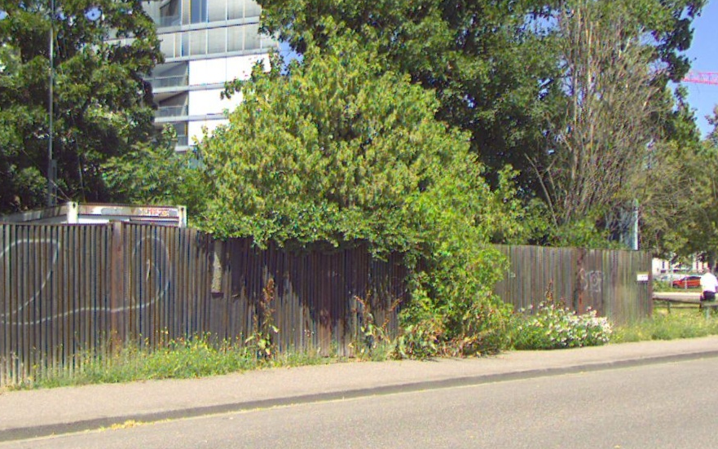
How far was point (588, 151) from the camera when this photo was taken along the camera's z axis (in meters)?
21.8

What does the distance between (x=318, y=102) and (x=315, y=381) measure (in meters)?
7.90

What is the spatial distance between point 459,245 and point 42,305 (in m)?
7.76

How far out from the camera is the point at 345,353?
13338mm

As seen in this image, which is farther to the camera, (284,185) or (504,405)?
(284,185)

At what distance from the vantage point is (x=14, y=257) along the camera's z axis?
9.56 metres

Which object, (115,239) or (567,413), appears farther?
(115,239)

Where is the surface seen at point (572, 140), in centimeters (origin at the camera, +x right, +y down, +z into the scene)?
(515, -198, 2123)

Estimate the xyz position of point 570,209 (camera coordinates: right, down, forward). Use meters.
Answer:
(5.28, -0.34, 21.88)

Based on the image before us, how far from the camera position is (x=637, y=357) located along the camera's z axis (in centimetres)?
1566

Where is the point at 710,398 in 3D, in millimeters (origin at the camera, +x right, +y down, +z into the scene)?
(4082, 2004, 10326)

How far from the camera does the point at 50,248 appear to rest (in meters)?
9.93

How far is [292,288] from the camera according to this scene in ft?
42.9

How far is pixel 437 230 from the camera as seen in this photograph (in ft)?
51.5

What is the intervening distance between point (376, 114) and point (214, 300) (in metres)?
7.55

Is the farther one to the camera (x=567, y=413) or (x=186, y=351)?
(x=186, y=351)

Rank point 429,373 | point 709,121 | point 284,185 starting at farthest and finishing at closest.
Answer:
point 709,121 > point 284,185 > point 429,373

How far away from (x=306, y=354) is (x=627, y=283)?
1118 cm

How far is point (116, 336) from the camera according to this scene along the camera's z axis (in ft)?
34.8

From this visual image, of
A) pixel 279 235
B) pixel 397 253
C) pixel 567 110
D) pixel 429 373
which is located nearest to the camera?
pixel 429 373

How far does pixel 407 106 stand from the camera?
1822 cm

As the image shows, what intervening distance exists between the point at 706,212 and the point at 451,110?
23.0 m

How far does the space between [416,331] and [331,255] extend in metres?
1.86
